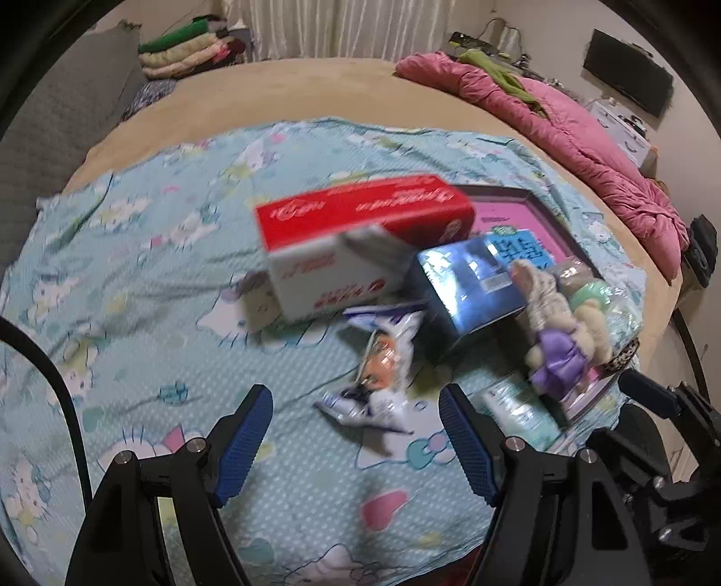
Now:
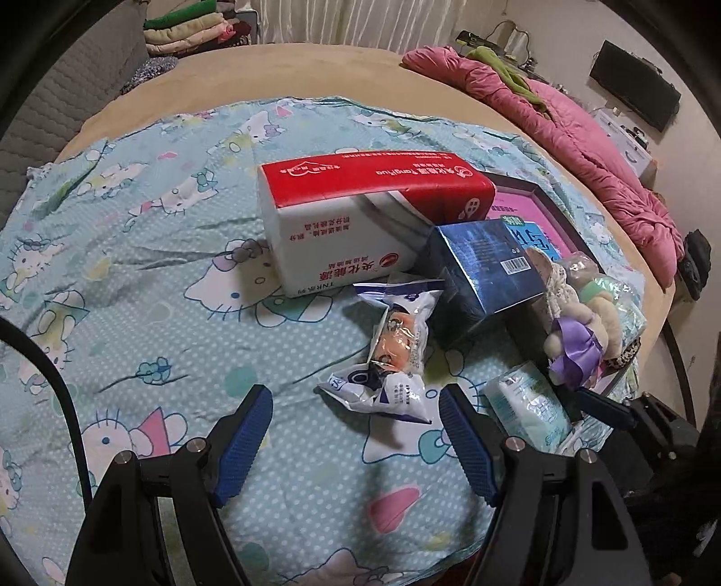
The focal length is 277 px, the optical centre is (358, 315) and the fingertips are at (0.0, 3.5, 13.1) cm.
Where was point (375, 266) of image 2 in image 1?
[364, 292]
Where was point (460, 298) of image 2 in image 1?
[440, 319]
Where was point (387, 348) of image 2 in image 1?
[373, 368]
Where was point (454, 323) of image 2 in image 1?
[439, 341]
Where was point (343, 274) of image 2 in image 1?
[335, 302]
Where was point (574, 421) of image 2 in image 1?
[563, 426]
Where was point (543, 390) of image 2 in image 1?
[528, 399]
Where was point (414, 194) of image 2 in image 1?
[393, 226]
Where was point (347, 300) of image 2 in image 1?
[341, 324]
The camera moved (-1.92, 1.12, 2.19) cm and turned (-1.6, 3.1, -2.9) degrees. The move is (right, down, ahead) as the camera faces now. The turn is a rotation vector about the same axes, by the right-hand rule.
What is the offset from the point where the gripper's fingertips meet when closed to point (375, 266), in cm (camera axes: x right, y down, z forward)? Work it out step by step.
In image 1: (364, 292)
Lens distortion: small
Corrected for the turn = (364, 292) rotated by (1.6, -3.1, 2.9) degrees = (350, 284)
Shift in x = 350 - 375 = -25 px
Pixels from centre = 350 - 358 = -8 px
Depth = (focal length · move right - pixels from centre · move ahead) / shift = (277 · (-1.92) - (-8) · 2.19) / (-25) = (-531.84 - (-17.52)) / (-25) = -514.32 / (-25) = 20.6 cm
Right of the camera = (x - centre x) · depth / focal length = (375 - 358) · 20.6 / 277 = 1.3 cm
Down from the camera = (y - centre y) · depth / focal length = (266 - 315) · 20.6 / 277 = -3.6 cm
From the fingertips = (right, down, depth) - fingertips = (1.3, -3.6, 20.6) - (0.0, 3.5, 13.1) = (1.3, -7.1, 7.5) cm
Would the fingertips close on that exact spot? no
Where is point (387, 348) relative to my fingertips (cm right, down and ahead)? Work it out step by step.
In image 1: (373, 368)
Lens distortion: small
Corrected for the turn = (373, 368) rotated by (1.6, -3.1, 2.9) degrees = (355, 360)
Shift in x = 355 - 387 = -32 px
Pixels from centre = 355 - 358 = -3 px
Depth = (focal length · move right - pixels from centre · move ahead) / shift = (277 · (-1.92) - (-3) · 2.19) / (-32) = (-531.84 - (-6.57)) / (-32) = -525.27 / (-32) = 16.4 cm
Right of the camera = (x - centre x) · depth / focal length = (387 - 358) · 16.4 / 277 = 1.7 cm
Down from the camera = (y - centre y) · depth / focal length = (348 - 315) · 16.4 / 277 = 2.0 cm
From the fingertips = (right, down, depth) - fingertips = (1.7, 2.0, 16.4) - (0.0, 3.5, 13.1) = (1.7, -1.5, 3.3) cm
Would the fingertips close on that exact spot? no
